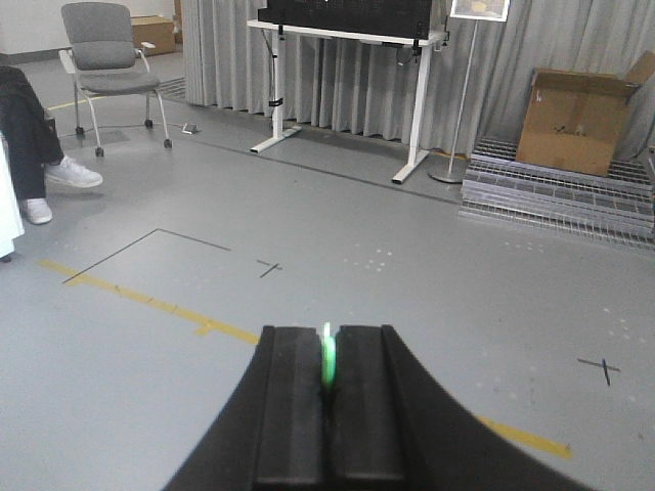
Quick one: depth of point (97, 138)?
10.7 feet
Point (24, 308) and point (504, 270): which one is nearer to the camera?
point (24, 308)
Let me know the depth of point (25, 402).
4.7 feet
